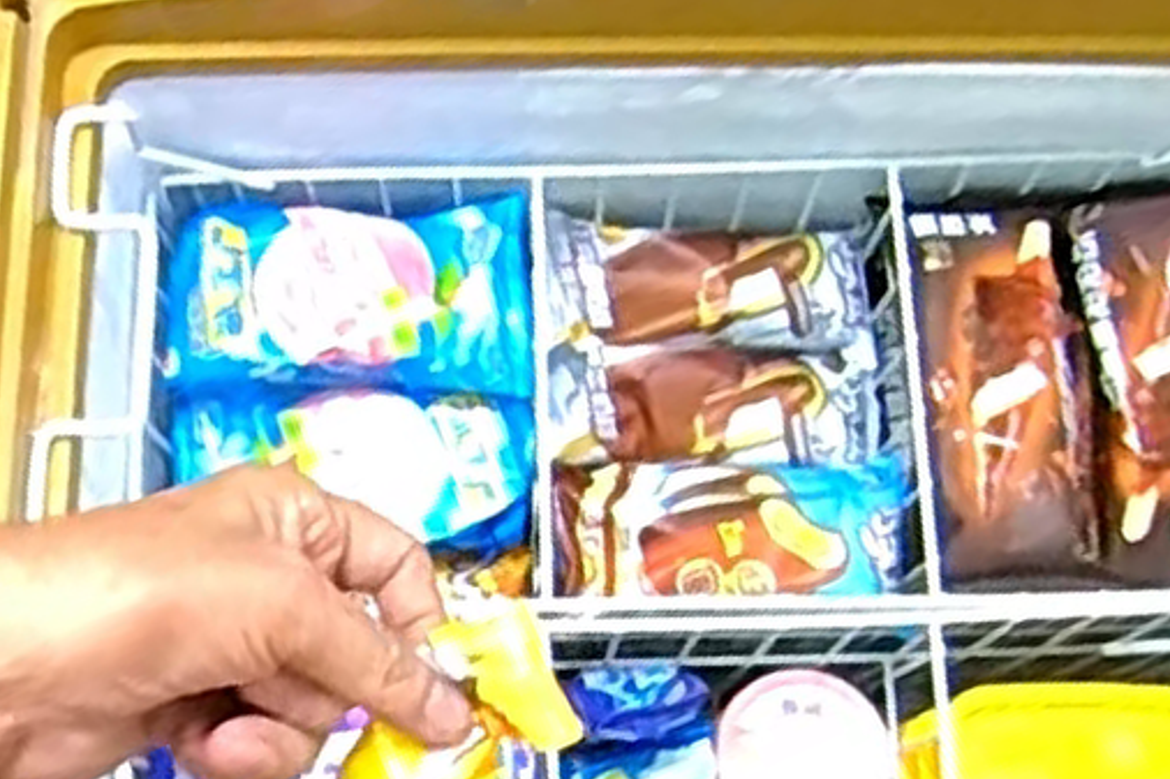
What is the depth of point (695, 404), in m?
0.77
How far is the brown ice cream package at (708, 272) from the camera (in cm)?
78.5
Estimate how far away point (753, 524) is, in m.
0.71
